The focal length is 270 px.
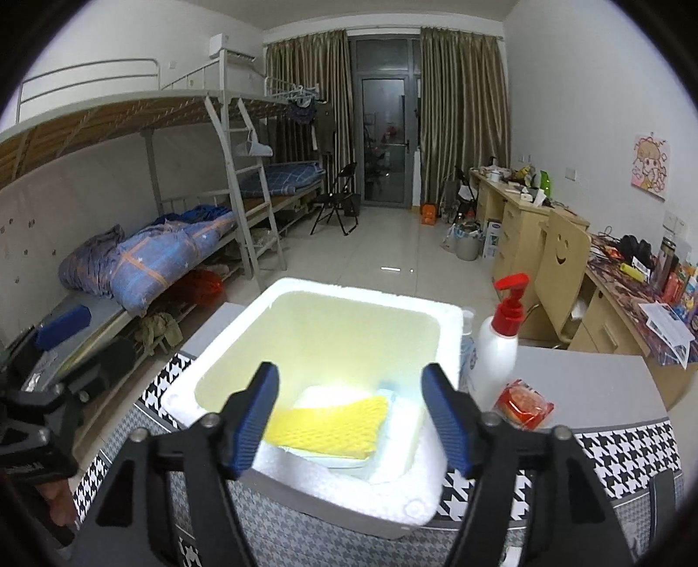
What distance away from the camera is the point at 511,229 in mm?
1494

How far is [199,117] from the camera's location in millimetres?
1809

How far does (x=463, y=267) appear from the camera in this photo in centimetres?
215.8

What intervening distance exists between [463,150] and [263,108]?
2.423 meters

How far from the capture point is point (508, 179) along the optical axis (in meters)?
2.127

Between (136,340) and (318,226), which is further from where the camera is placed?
(318,226)

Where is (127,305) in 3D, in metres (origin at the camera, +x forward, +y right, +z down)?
(0.919, -1.020, 0.038)

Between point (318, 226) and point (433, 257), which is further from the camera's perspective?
point (318, 226)

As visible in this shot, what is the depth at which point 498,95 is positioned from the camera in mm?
2243

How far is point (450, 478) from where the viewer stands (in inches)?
8.82

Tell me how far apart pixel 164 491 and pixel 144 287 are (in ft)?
3.996

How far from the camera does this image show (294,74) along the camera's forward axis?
2.690 m

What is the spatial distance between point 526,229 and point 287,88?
11.225 feet

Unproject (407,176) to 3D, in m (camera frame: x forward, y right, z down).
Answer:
(3.348, 0.807, -1.662)

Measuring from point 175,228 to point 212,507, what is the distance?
5.024 ft

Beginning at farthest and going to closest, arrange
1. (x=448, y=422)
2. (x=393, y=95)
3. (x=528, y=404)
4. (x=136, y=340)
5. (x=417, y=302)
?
1. (x=393, y=95)
2. (x=136, y=340)
3. (x=528, y=404)
4. (x=417, y=302)
5. (x=448, y=422)

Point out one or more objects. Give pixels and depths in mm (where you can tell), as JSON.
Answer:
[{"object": "small red packet", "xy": [526, 404], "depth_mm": 265}, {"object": "white foam box", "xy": [449, 332], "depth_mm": 191}, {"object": "yellow foam net", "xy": [332, 421]}, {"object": "white pump bottle", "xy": [497, 349], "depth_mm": 205}, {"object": "table", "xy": [589, 384]}, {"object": "blue quilt", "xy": [166, 257], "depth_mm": 1034}]

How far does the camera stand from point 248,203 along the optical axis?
2353mm
